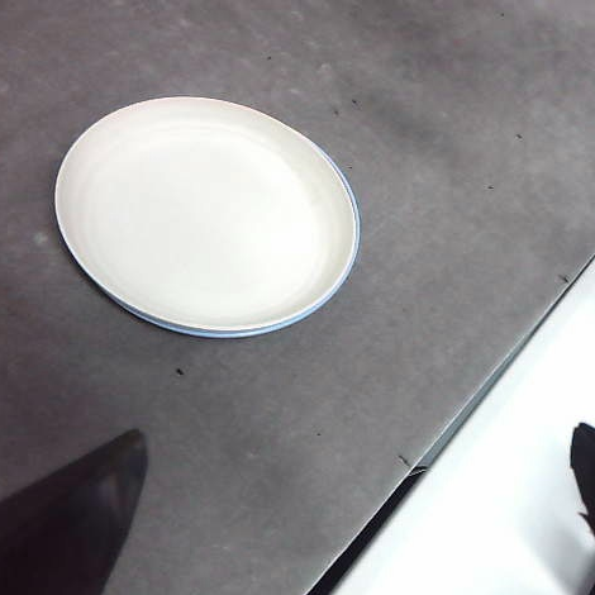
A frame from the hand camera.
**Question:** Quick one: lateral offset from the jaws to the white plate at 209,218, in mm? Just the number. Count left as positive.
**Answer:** 115

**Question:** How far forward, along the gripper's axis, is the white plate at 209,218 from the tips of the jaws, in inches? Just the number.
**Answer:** 12.6

